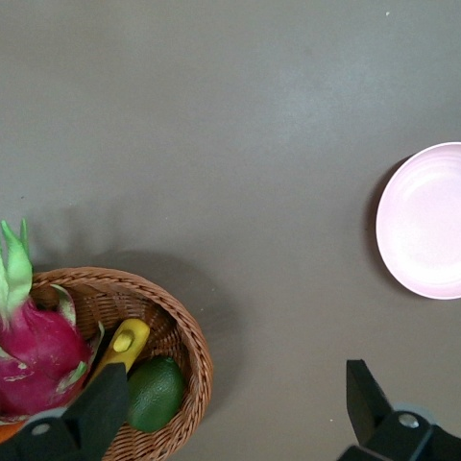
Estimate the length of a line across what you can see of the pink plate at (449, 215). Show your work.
Actual size ≈ 19.7 cm
Opposite edges: (450, 143), (450, 298)
Apparent size = 298 − 143 = 155 px
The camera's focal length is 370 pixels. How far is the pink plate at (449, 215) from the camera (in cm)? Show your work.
Depth = focal length × actual size ÷ apparent size = 370 × 19.7 ÷ 155 = 47.0 cm
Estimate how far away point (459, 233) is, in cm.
48.2
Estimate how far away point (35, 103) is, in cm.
41.6
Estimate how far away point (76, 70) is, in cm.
41.7
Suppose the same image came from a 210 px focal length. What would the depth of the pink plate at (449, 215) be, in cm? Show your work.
Depth = focal length × actual size ÷ apparent size = 210 × 19.7 ÷ 155 = 26.7 cm
